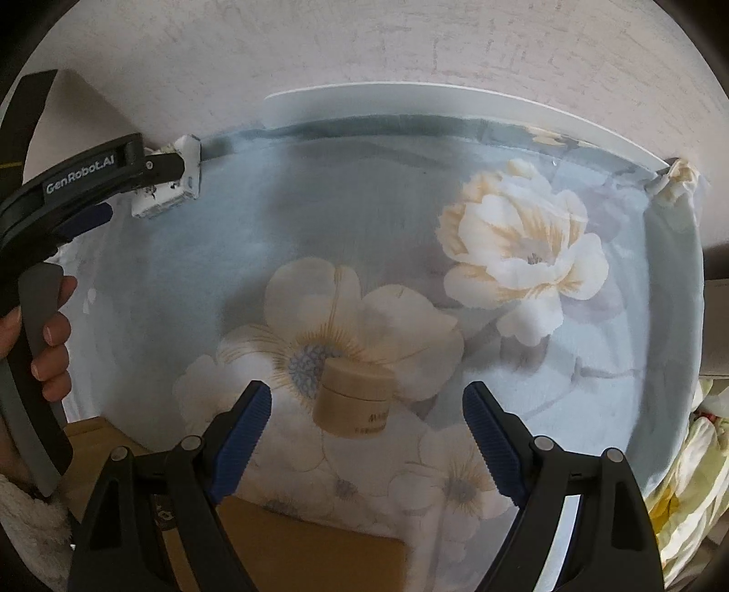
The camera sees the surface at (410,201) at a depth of 0.134 m.
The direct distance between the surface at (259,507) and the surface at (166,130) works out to 0.262 m.
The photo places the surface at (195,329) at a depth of 0.152 m.
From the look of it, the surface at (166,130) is 0.128 m from the camera.
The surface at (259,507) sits 0.142 m from the camera.
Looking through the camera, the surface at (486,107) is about 0.104 m away.
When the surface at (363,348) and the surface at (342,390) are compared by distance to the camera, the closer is the surface at (342,390).
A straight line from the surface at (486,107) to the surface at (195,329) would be 0.206 m long.
